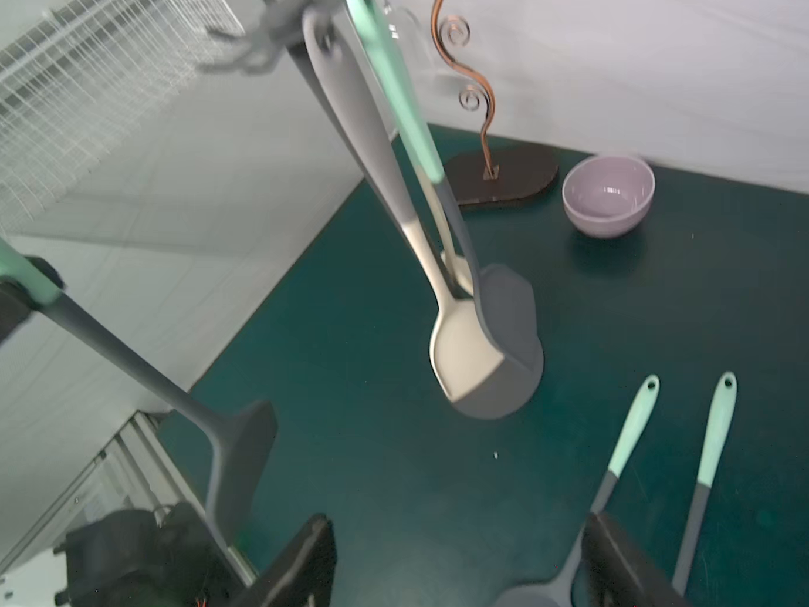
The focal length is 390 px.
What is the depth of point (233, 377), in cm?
64.8
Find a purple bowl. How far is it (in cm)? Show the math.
Pixel: (609, 184)
Edge pixels: (563, 196), (652, 196)
Span in the image = 652 − 563 = 89 px
True span ≈ 12.0 cm
Depth = focal length × true span ÷ span in the image = 390 × 12.0 ÷ 89 = 52.6 cm
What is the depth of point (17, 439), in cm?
55.4
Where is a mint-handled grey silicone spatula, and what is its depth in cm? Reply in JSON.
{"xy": [253, 424], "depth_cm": 28.8}
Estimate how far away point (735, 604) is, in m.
0.343
